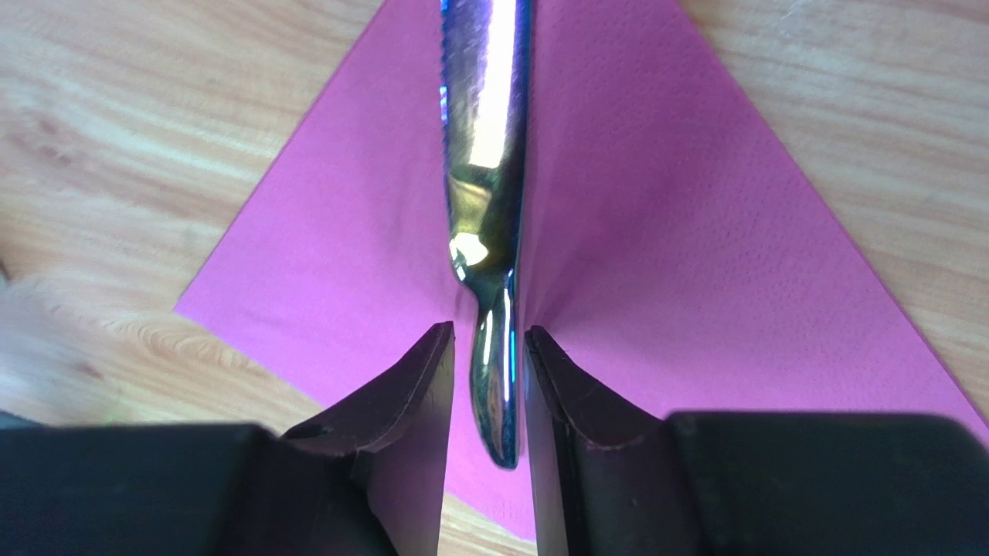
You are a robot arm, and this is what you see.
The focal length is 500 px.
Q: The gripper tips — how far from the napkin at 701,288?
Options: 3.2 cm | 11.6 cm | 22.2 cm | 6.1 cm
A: 6.1 cm
